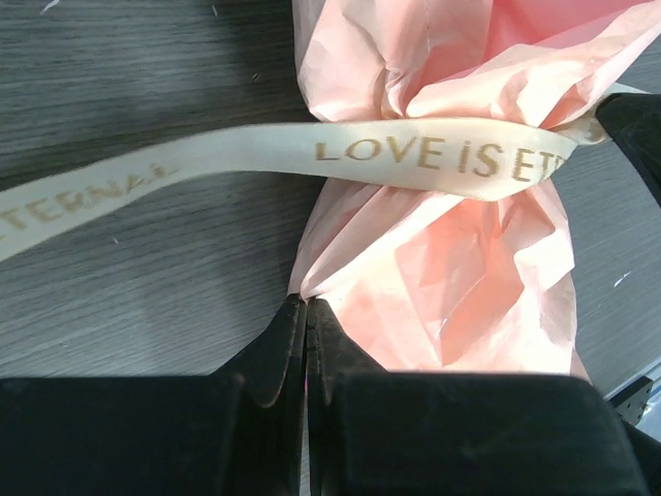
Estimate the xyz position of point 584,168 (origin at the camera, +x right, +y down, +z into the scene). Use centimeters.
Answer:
(17.1, -5.3, 30.7)

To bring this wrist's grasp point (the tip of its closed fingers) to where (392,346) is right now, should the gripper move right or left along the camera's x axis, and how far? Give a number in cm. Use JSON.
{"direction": "right", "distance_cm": 3.4}

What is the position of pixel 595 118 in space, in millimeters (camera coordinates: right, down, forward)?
(111, -54, 191)

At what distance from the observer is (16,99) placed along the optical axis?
126mm

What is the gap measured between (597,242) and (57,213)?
14.43 inches

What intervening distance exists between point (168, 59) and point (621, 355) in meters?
0.52

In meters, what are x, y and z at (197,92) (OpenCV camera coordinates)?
(-0.046, -0.054, 0.153)

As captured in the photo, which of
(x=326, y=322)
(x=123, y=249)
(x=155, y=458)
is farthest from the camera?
(x=123, y=249)

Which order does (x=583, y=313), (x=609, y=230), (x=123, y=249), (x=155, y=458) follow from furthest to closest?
(x=583, y=313)
(x=609, y=230)
(x=123, y=249)
(x=155, y=458)

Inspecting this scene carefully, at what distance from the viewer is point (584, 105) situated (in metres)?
0.15

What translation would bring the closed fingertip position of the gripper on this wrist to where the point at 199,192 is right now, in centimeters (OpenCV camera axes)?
(-4.0, -3.9, 1.7)

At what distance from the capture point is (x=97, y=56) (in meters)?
0.13

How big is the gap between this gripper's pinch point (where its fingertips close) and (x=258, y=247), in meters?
0.05

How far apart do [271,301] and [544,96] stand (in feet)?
0.43

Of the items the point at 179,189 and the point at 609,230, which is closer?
the point at 179,189

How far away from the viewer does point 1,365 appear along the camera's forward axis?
0.15 m

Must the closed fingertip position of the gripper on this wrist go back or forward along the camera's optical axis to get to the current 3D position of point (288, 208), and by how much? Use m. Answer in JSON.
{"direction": "forward", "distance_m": 0.041}

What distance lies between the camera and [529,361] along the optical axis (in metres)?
0.18

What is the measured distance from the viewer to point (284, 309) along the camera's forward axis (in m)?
0.13

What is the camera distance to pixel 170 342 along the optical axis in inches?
7.10

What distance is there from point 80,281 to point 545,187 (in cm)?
17.6

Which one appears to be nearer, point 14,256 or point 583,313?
point 14,256

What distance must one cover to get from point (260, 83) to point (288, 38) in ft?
0.06

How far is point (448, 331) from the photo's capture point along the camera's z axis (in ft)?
0.59

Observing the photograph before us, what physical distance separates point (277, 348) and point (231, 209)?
0.09 metres

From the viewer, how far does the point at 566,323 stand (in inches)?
7.75

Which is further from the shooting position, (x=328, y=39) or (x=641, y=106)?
(x=641, y=106)
